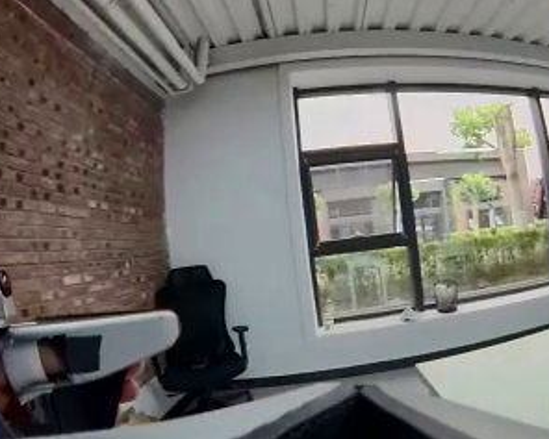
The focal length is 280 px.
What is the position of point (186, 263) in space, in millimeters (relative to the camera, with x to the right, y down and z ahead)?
(-732, 354, 2356)

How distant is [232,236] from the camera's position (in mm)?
2313

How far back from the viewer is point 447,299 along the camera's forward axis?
1969 mm

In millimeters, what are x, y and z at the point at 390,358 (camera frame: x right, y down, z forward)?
(890, 1133, 1954)

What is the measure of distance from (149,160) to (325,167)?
57.09 inches

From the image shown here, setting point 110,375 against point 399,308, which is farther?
point 399,308

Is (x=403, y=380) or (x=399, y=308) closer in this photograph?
(x=403, y=380)

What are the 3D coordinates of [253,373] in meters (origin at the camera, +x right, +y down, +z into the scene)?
(-0.227, 1.248, 2.162)

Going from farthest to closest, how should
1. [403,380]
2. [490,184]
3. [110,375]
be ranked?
[490,184], [403,380], [110,375]

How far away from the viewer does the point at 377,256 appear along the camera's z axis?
230.7cm

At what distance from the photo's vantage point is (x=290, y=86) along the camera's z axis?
2.37m

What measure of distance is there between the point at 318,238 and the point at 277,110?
1.15 m

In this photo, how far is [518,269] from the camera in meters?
2.05

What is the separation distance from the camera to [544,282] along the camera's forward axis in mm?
1947

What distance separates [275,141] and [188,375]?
1.81m

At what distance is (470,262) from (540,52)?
2.32 m

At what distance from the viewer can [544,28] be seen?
155.9 centimetres

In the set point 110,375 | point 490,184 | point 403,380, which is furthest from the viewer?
point 490,184

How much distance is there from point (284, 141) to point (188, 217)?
100.1cm

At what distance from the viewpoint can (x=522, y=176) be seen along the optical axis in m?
2.12

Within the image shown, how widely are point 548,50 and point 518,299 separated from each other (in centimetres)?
260.8

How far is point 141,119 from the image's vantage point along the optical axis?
7.180 ft

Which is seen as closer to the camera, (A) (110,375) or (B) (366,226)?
(A) (110,375)
